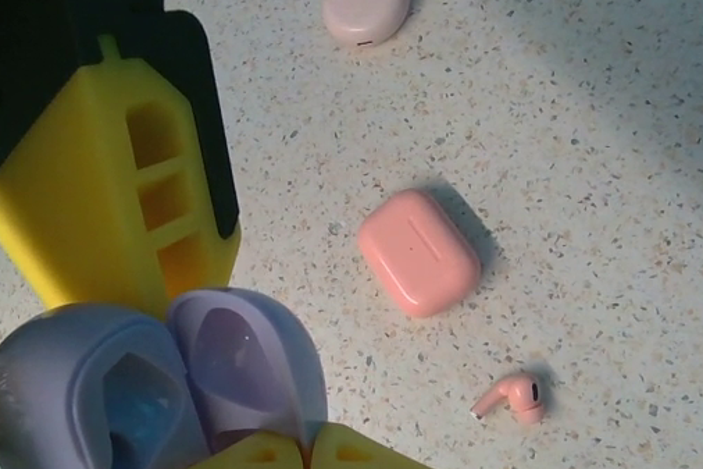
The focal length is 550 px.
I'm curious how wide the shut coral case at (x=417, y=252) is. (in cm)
4.4 centimeters
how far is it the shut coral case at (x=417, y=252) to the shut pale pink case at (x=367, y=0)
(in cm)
14.1 centimeters
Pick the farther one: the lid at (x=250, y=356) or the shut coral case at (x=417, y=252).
the shut coral case
